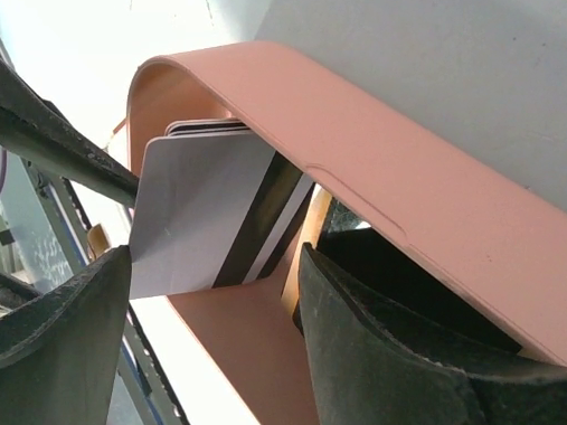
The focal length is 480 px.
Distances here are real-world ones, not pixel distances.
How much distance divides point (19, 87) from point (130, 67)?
132mm

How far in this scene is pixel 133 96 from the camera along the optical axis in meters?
0.150

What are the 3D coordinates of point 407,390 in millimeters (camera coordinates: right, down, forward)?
(17, 24, 69)

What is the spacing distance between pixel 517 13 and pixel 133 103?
107 mm

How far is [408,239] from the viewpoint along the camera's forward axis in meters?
0.091

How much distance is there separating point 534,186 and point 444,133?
0.076 ft

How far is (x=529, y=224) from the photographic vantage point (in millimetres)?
104

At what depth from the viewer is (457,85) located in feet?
0.384

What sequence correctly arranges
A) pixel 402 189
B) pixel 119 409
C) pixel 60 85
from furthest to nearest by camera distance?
pixel 119 409, pixel 60 85, pixel 402 189

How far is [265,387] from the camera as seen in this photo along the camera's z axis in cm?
16.5

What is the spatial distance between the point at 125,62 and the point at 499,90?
196mm

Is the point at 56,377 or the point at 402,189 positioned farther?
the point at 402,189

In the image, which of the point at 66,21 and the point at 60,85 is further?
the point at 60,85

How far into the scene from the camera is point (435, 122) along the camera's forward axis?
12.5 centimetres

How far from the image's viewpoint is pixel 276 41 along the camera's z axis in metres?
0.157

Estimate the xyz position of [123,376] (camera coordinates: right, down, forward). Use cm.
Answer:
(-16.2, 16.6, 47.3)

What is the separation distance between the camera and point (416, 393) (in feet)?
0.216

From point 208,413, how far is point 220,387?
0.046m

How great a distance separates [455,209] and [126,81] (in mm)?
207

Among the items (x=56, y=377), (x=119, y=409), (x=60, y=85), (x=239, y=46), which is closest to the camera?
(x=56, y=377)

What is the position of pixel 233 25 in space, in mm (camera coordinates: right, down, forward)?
(-18, -67, 170)

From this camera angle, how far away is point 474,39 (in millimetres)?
111

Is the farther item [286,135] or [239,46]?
[239,46]
